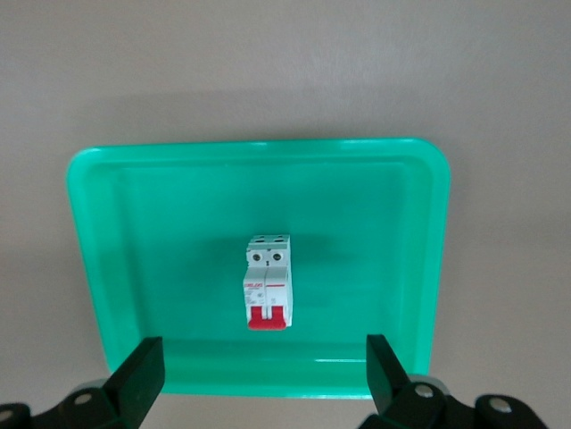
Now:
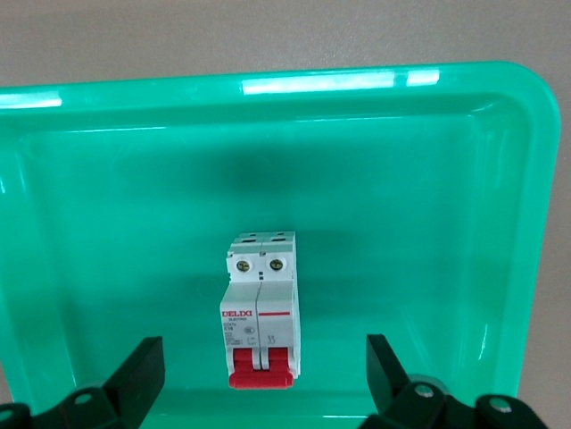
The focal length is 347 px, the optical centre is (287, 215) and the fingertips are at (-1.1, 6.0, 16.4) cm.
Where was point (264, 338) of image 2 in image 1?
[269, 300]
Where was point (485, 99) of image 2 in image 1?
[406, 157]
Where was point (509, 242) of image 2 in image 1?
[424, 244]
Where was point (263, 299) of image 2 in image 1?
[269, 277]
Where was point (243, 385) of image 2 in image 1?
[256, 328]
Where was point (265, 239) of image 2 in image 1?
[270, 240]
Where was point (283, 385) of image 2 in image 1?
[280, 328]
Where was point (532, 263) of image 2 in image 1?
[436, 257]
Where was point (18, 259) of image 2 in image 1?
[106, 250]
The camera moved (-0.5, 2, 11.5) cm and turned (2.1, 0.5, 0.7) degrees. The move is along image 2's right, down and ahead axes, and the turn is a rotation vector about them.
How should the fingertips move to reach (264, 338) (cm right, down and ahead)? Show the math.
Same point in image 1: (269, 300)
Lens distortion: small, but the point shifts too little to triangulate reliably
Depth by eye: about 16.9 cm
Right of the camera = (x - centre x) * depth / focal length = (264 - 287) * 16.9 / 347 = -1.1 cm
Down from the camera = (y - centre y) * depth / focal length = (338 - 215) * 16.9 / 347 = 6.0 cm
Offset = (right, down, depth) - fingertips = (-1.1, 6.0, 16.9) - (-1.1, 6.0, 16.4) = (0.0, 0.0, 0.5) cm
Would the fingertips close on that exact spot? maybe
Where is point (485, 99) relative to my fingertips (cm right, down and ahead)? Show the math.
Same point in image 1: (406, 157)
Lens distortion: small
With the camera's turn undone = (406, 157) rotated by (-2.1, -0.5, -0.7) degrees = (401, 169)
Shift in x = 401 - 485 = -84 px
Pixels from centre = 401 - 287 = 114 px
Depth = (focal length * move right - pixels from centre * move ahead) / shift = (347 * (-0.5) - 114 * 11.5) / (-84) = (-173.5 - 1311) / (-84) = -1484.5 / (-84) = 17.7 cm
Right of the camera: about 10.3 cm
Down from the camera: about -6.0 cm
Offset = (right, down, depth) - fingertips = (10.3, -6.0, 17.7) - (-1.1, 6.0, 16.4) = (11.4, -12.0, 1.3) cm
Would the fingertips close on that exact spot? no
